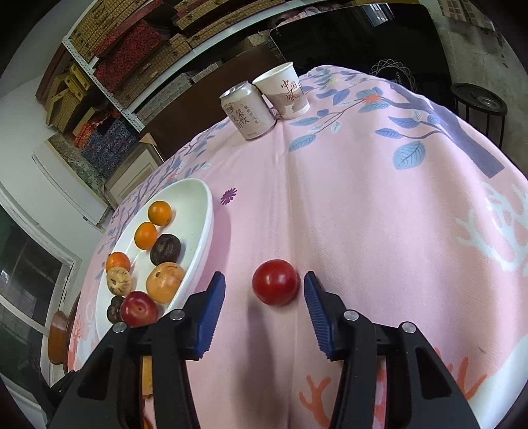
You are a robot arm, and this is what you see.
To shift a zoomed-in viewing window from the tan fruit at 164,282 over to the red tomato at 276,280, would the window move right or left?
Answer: right
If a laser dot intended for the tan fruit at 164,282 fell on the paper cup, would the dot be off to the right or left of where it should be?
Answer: right
